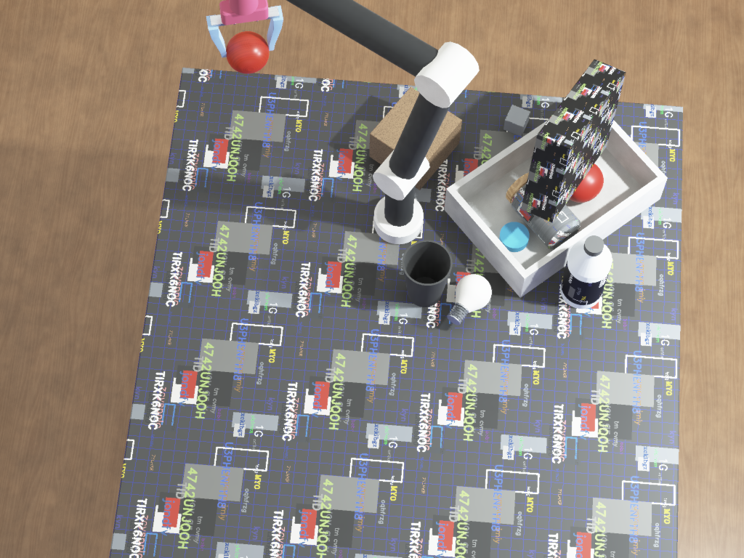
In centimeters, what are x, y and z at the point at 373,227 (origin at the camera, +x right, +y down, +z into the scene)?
(0.3, -8.4, 292.4)

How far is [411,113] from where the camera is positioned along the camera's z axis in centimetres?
255.4

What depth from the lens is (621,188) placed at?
116.40 inches

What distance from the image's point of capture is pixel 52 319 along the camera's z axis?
375.2cm

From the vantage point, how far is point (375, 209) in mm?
2901

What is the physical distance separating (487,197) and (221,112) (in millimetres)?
475

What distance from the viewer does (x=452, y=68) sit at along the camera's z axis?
94.31 inches

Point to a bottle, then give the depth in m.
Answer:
(585,272), 2.755 m

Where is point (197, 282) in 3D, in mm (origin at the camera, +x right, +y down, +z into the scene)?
(-284, 5, 2879)

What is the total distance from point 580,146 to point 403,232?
1.087 feet

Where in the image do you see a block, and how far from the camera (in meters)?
(516, 120), 2.974 meters

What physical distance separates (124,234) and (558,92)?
3.350 feet

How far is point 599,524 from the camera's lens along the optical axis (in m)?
2.72

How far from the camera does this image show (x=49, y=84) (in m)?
3.99

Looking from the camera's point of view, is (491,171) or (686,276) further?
(686,276)

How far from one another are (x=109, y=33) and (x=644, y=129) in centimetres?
151.8

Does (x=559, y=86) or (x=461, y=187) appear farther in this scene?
(x=559, y=86)

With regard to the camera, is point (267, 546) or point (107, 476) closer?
point (267, 546)

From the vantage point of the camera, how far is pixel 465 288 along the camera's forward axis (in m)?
2.82
